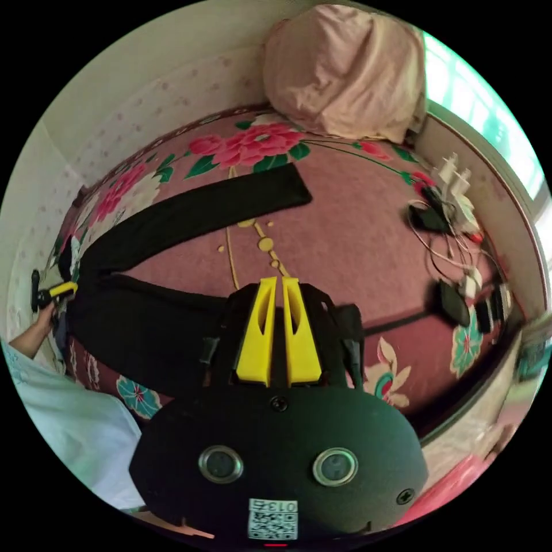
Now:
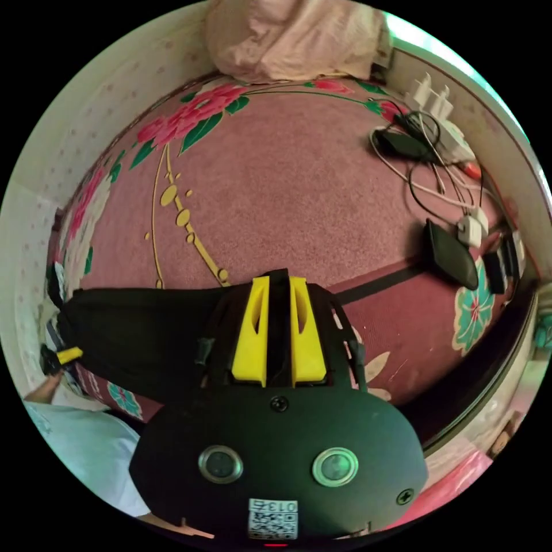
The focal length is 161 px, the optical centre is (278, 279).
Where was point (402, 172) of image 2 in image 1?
[425, 241]
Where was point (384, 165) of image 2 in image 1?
[414, 235]
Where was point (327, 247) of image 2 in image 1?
[378, 292]
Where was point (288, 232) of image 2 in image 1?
[354, 278]
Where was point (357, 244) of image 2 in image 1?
[395, 292]
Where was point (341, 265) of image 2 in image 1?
[385, 305]
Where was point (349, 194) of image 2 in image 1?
[392, 256]
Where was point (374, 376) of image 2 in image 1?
[399, 385]
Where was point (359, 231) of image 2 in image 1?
[397, 283]
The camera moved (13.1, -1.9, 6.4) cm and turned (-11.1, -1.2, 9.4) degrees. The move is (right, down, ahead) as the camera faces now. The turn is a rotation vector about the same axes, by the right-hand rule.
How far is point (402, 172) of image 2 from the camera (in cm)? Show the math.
Match in image 1: (425, 241)
Lens distortion: too large to triangulate
Estimated depth ~ 19.9 cm
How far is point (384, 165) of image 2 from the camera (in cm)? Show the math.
Match in image 1: (414, 235)
Lens distortion: too large to triangulate
Estimated depth ~ 20.6 cm
